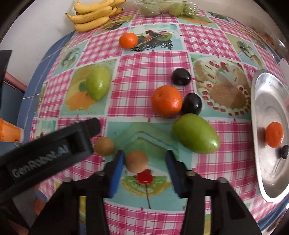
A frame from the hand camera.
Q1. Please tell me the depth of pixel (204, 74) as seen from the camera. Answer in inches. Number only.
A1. 5.5

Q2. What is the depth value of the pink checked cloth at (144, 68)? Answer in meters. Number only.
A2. 0.161

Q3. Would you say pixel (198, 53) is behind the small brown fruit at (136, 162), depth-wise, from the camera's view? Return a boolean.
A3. true

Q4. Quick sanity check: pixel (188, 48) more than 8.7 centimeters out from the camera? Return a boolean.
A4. true

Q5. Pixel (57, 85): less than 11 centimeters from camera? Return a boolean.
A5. false

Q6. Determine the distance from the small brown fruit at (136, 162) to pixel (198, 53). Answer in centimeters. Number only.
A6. 20.0

